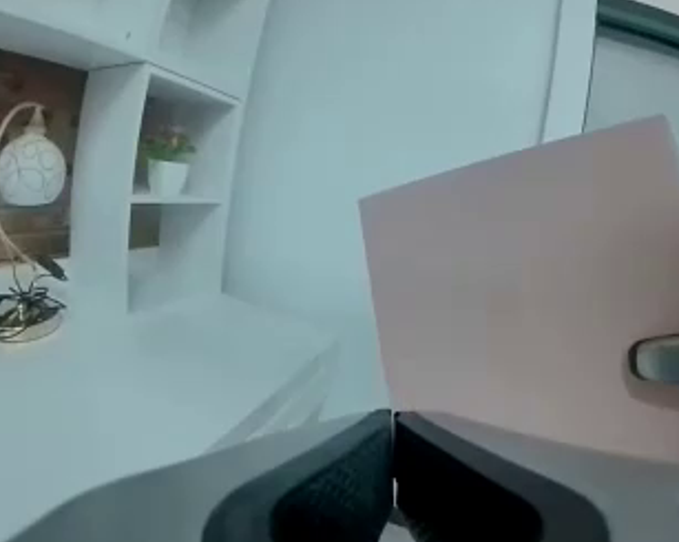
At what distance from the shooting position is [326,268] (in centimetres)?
94.4

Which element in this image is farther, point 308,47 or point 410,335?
point 308,47

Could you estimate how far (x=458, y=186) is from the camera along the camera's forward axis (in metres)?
0.223

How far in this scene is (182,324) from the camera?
0.684 metres

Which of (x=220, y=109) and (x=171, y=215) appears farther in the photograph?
(x=171, y=215)

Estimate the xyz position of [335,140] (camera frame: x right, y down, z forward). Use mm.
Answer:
(-17, -356, 872)

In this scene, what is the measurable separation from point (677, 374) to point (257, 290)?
3.328ft

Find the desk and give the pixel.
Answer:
(7, 401)

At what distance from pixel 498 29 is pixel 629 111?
0.587 m

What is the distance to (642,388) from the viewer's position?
0.149 m

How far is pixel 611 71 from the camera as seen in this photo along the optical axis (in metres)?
0.792

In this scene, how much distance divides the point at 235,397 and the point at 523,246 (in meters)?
0.460

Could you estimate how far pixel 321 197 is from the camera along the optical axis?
91.3 centimetres

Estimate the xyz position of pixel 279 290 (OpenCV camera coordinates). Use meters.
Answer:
(-0.181, 0.061, 1.012)

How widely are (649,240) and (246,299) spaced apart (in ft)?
3.400

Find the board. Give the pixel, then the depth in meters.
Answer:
(547, 290), 0.186 meters

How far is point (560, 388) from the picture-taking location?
176mm

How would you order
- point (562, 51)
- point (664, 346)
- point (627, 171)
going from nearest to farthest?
point (664, 346), point (627, 171), point (562, 51)

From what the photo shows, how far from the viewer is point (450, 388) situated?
0.688 ft
